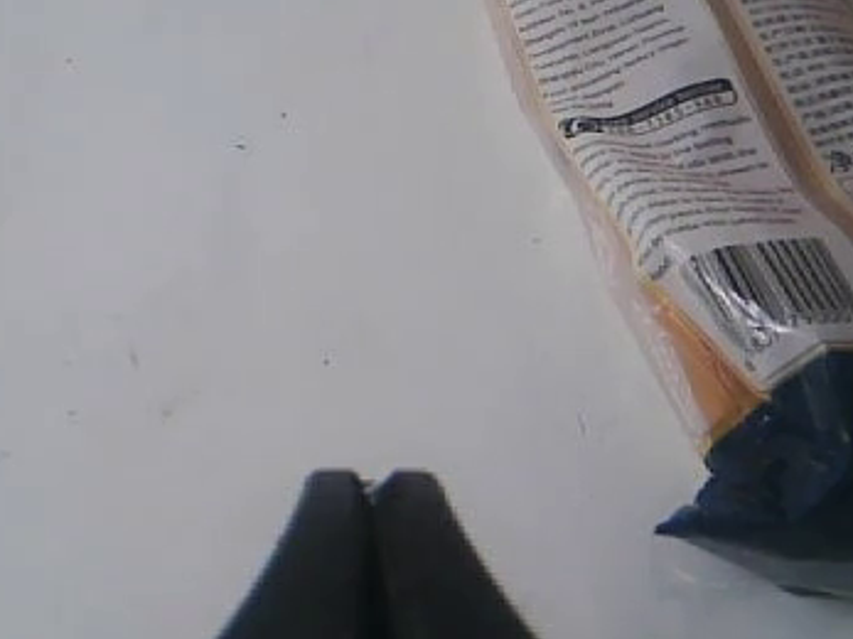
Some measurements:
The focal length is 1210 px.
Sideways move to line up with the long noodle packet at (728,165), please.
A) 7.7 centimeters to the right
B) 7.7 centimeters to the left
A
